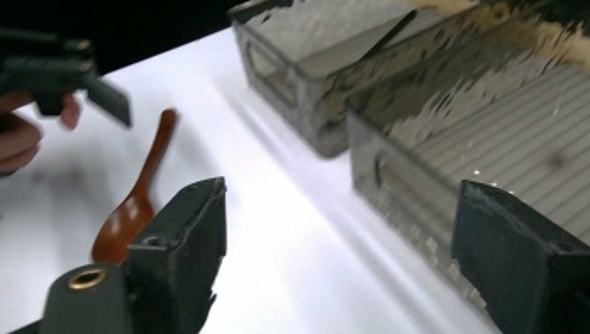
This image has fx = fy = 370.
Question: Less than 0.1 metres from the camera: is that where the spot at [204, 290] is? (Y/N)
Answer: Y

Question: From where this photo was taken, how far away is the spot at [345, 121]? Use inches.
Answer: 10.8 inches, roughly.

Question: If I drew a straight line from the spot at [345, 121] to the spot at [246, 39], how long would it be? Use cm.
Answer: Estimated: 12.0 centimetres.

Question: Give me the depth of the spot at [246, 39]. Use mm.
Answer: Estimated at 323 millimetres.

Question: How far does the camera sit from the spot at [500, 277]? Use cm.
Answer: 7.6 centimetres from the camera.

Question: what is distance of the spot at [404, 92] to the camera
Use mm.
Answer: That's 245 millimetres.

